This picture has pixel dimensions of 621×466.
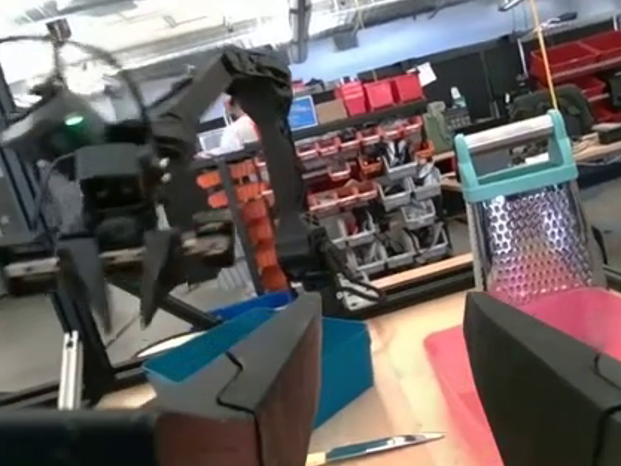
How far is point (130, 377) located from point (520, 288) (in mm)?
571

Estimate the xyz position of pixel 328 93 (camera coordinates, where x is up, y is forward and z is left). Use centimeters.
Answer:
(63.7, 216.5, -8.7)

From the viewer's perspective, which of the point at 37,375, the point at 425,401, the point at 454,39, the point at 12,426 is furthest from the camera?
the point at 454,39

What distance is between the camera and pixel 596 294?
1.466 ft

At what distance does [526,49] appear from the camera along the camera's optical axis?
12.822 feet

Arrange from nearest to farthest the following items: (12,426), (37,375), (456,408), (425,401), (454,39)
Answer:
(12,426)
(456,408)
(425,401)
(37,375)
(454,39)

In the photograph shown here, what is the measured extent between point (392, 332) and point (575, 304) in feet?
0.85

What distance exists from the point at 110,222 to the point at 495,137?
37.6 cm

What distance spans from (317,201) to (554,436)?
6.998ft

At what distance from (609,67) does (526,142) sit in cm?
393.9

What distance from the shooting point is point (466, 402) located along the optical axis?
0.45 meters

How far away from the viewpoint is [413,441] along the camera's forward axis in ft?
1.38

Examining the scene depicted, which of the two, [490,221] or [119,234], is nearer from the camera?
[119,234]

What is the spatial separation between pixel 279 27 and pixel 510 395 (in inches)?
169.36

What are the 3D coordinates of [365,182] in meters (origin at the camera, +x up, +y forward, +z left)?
(0.233, 2.184, -0.259)

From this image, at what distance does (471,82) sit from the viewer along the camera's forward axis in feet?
12.67

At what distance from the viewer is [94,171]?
1.282ft

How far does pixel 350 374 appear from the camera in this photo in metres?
0.51

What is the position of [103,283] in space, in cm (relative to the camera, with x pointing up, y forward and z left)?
(-3.9, 38.0, 15.8)

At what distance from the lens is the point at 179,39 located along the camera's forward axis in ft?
12.47

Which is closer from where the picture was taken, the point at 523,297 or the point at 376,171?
the point at 523,297

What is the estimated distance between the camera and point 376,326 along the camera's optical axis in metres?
0.69

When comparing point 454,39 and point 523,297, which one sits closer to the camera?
point 523,297
